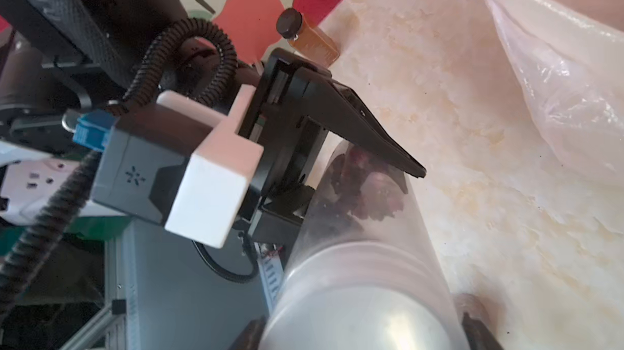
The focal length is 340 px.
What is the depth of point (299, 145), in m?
0.194
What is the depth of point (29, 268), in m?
0.110
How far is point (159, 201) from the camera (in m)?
0.121
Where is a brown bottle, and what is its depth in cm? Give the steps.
Location: (305, 36)
Opposite edges: (279, 16), (334, 61)
Size in pixels = sqrt((334 - 279)^2 + (61 - 16)^2) = 71 px
Real size: about 11.1 cm
Depth = focal length * real size / size in pixels = 340 * 11.1 / 71 = 53.2 cm
